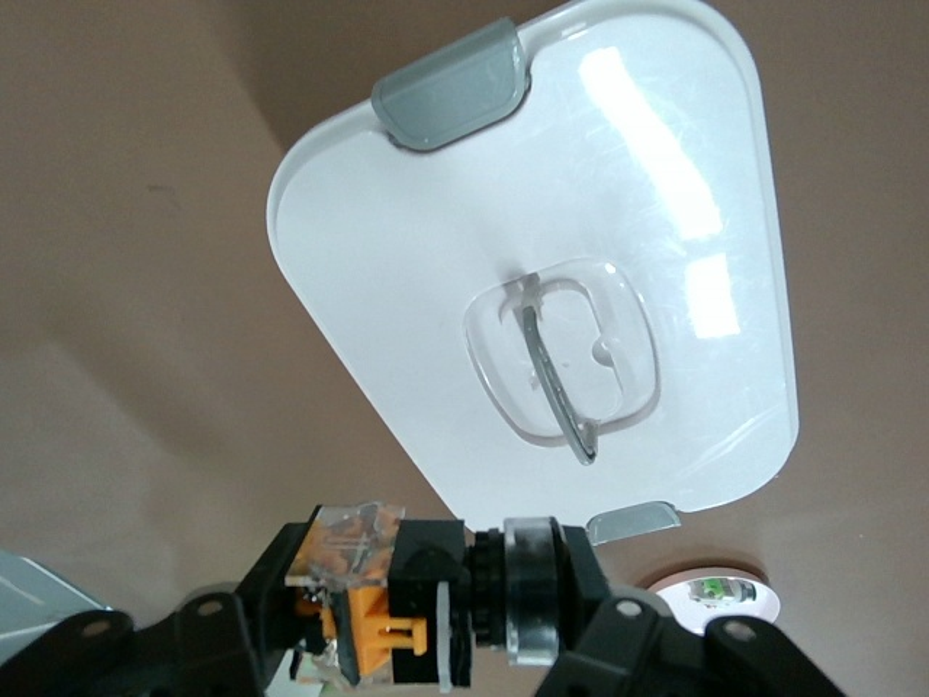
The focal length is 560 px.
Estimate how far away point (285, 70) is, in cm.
36.9
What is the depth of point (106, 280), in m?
0.469
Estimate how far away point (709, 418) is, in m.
0.341
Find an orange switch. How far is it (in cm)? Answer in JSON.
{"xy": [381, 628], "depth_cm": 12.4}
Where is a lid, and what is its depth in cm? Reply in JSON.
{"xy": [653, 218], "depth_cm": 26.4}
